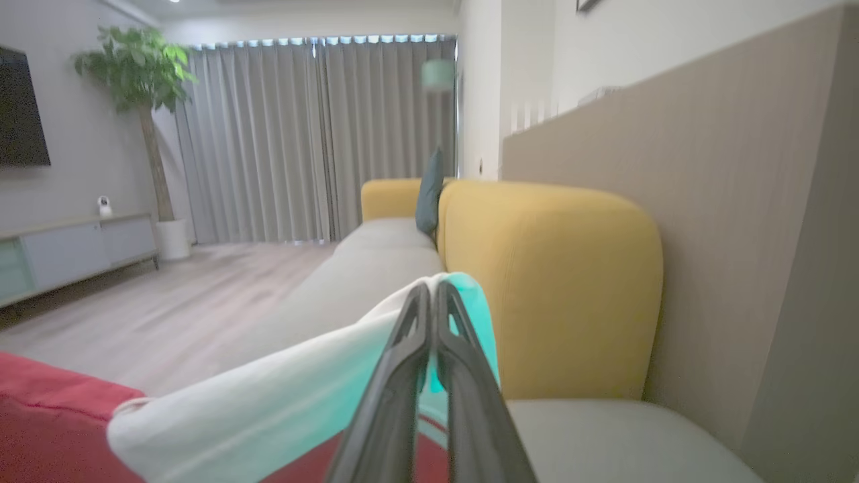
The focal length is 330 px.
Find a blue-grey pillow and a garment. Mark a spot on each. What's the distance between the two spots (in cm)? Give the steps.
Blue-grey pillow: at (433, 176), depth ≈ 189.9 cm
Garment: at (233, 426), depth ≈ 10.9 cm
Difference in the image plane ≈ 58.8 cm
Depth difference = 189.9 - 10.9 = 179.0 cm
Straight-line distance = √(difference in the image plane² + depth difference²) = √(58.8² + 179.0²) = 188.4 cm
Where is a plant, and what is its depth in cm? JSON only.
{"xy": [138, 64], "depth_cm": 259.1}
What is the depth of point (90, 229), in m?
2.150
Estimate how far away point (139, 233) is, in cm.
258.4
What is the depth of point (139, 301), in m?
2.041
